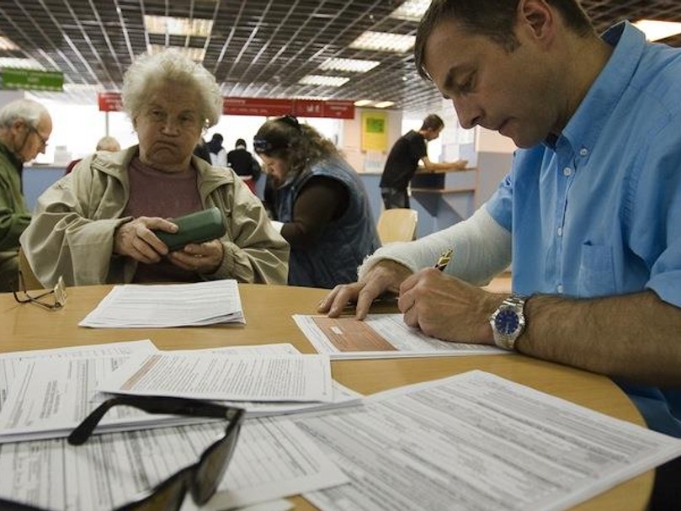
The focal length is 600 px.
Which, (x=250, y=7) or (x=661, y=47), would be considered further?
(x=250, y=7)

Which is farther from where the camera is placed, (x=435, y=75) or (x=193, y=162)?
(x=193, y=162)

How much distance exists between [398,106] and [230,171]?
50.9 feet

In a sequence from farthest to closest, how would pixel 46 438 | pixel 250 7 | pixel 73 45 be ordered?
1. pixel 73 45
2. pixel 250 7
3. pixel 46 438

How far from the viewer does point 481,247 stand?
4.63ft

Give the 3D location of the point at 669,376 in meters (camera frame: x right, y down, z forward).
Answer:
(0.41, 0.15, 0.74)

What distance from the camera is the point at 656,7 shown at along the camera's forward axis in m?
6.92

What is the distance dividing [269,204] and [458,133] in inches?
229

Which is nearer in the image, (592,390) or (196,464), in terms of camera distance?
(196,464)

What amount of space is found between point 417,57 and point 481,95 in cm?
17

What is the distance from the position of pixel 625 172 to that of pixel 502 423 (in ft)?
1.62

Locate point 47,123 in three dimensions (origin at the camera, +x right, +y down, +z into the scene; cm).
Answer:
(-190, -86, 392)

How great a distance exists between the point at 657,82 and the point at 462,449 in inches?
27.5

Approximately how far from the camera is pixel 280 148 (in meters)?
2.85

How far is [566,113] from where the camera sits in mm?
1078

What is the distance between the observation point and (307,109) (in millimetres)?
13438

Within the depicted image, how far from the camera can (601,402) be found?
688mm

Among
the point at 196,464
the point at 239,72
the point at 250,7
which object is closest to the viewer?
the point at 196,464

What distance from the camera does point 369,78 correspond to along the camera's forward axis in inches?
490

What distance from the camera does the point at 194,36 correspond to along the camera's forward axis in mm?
9312

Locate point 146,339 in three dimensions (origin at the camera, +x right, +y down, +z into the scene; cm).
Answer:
(-31, 13, 95)

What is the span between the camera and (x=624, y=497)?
46 cm

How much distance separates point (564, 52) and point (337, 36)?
840 cm
